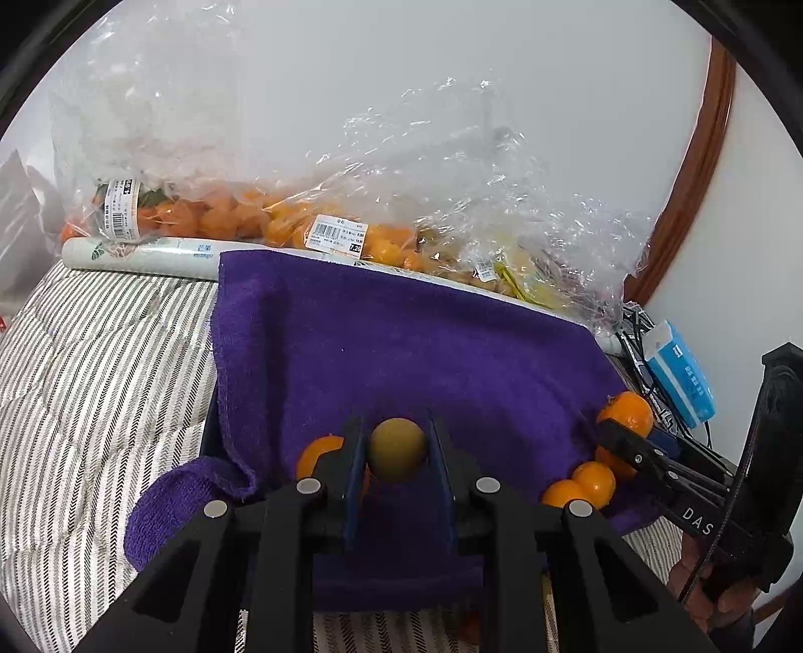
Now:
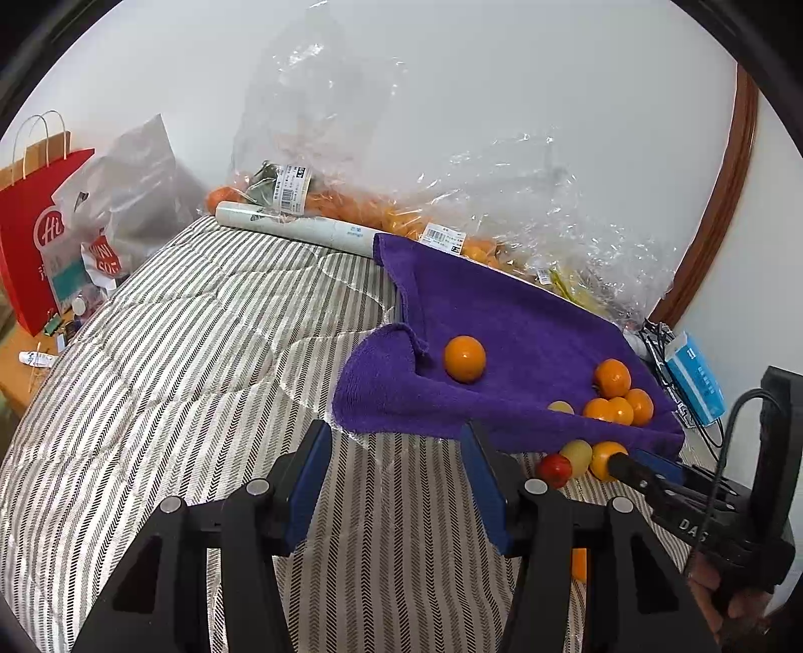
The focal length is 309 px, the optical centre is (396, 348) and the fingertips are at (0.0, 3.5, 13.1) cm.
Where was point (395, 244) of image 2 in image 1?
[244, 267]
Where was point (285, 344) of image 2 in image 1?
[96, 467]
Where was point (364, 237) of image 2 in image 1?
[213, 258]
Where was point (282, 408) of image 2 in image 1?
[100, 564]
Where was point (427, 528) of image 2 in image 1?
out of view
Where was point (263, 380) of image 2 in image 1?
[79, 526]
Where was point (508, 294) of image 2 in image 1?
[430, 309]
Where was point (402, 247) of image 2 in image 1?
[255, 270]
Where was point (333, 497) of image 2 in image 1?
out of view
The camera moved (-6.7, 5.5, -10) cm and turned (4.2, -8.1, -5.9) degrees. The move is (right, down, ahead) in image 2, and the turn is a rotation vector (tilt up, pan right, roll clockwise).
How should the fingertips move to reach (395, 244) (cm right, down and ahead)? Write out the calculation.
Same point in image 1: (244, 267)
Lens distortion: too large to triangulate
Depth ≈ 29.2 cm
Right of the camera ≈ -0.1 cm
Down from the camera ≈ -10.2 cm
Offset = (right, down, depth) − fingertips = (-0.1, -10.2, 29.2) − (0.0, 3.5, 13.1) = (-0.1, -13.7, 16.1) cm
Between the fingers? no
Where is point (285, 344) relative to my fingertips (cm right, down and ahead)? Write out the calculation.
Same point in image 1: (96, 467)
Lens distortion: too large to triangulate
Depth ≈ 21.1 cm
Right of the camera ≈ -8.0 cm
Down from the camera ≈ -0.3 cm
Offset = (right, down, depth) − fingertips = (-8.0, -0.3, 21.1) − (0.0, 3.5, 13.1) = (-8.0, -3.8, 8.0) cm
Between the fingers? no
